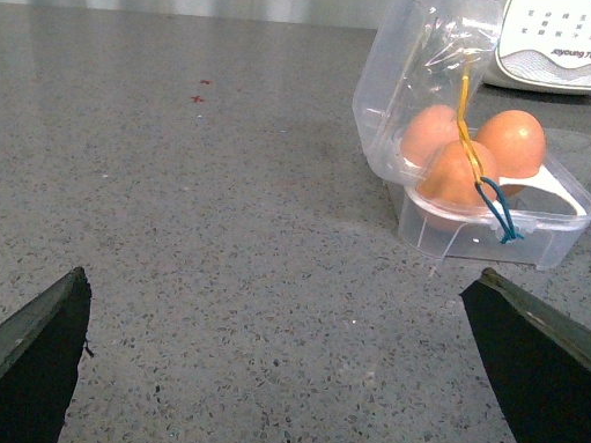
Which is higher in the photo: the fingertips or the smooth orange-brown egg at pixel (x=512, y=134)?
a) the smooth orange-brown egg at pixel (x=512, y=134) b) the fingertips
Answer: a) the smooth orange-brown egg at pixel (x=512, y=134)
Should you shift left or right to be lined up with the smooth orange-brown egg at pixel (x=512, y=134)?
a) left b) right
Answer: b) right
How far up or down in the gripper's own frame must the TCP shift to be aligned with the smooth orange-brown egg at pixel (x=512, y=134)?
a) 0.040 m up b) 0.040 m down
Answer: b) 0.040 m down
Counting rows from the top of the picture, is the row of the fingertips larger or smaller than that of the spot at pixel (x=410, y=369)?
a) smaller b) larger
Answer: a) smaller
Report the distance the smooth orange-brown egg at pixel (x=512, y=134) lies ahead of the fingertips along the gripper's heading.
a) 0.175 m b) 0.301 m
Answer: a) 0.175 m
